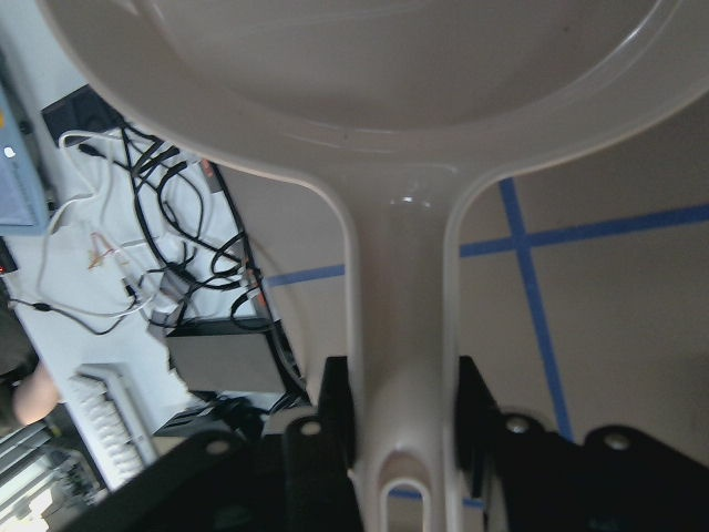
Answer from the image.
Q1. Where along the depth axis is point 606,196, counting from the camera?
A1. 12.2 inches

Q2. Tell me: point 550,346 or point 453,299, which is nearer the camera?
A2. point 453,299

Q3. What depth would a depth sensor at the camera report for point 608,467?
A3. 3.9 inches

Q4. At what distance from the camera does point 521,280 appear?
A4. 14.0 inches

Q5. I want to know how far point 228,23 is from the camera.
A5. 7.2 inches

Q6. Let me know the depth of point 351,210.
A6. 5.7 inches

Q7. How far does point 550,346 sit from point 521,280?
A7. 2.1 inches

